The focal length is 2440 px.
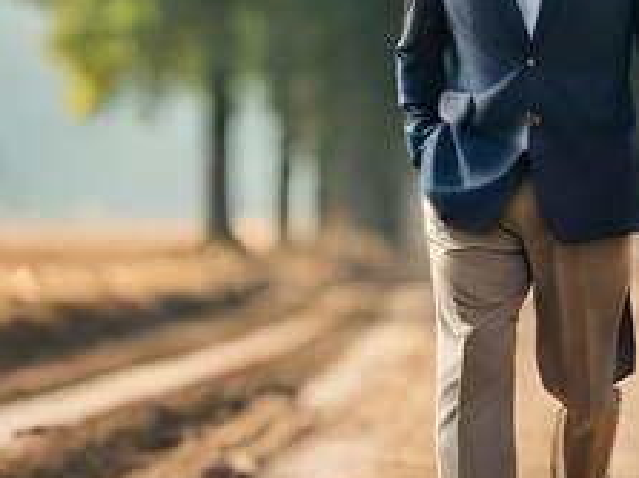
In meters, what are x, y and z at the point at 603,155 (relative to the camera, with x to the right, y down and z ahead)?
(0.81, -0.24, 6.95)

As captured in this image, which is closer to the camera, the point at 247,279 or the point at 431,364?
the point at 431,364

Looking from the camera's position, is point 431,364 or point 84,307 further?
point 84,307

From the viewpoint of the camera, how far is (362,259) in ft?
139

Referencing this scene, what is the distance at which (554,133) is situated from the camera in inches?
273

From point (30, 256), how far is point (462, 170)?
23.0 meters

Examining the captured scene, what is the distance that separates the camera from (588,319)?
7.09 m

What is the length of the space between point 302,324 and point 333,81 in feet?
35.2

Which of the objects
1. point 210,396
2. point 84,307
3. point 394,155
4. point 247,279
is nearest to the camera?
point 210,396

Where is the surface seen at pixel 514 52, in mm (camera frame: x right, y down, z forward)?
(561, -536, 7017)

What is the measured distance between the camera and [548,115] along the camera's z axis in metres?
6.93

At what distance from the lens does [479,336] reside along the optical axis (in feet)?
23.2

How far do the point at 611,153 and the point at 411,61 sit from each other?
0.71 metres

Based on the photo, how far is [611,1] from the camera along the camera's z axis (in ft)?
23.1

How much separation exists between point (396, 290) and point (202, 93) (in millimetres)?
9012

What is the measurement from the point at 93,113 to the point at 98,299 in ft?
66.0

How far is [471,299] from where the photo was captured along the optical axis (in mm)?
7082

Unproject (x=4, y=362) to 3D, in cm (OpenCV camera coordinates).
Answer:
(-252, 99, 1950)

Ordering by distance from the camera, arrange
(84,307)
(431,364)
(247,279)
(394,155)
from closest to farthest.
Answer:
(431,364), (84,307), (247,279), (394,155)

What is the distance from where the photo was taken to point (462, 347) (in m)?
7.08

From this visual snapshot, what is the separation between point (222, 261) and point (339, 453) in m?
21.5

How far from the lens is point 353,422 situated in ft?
49.3
